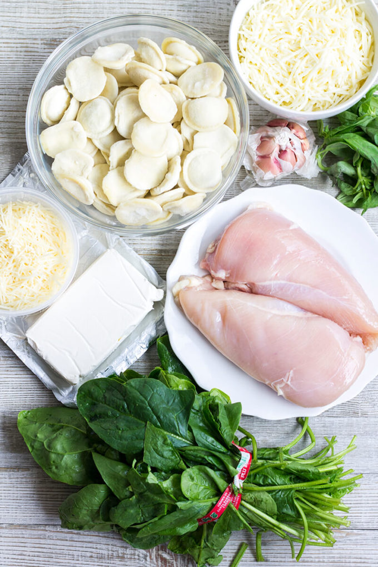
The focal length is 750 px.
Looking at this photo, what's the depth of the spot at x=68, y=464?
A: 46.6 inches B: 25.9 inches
B
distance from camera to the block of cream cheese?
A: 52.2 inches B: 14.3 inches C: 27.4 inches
C
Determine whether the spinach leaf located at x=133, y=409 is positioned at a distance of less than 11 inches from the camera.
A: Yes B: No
B
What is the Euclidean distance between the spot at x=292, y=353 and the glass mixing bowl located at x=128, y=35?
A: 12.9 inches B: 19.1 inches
A
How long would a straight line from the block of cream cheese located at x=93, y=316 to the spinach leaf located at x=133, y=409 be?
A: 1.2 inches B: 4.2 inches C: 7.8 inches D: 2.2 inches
B
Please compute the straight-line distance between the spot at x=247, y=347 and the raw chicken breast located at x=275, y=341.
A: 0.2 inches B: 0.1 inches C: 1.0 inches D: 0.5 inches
C
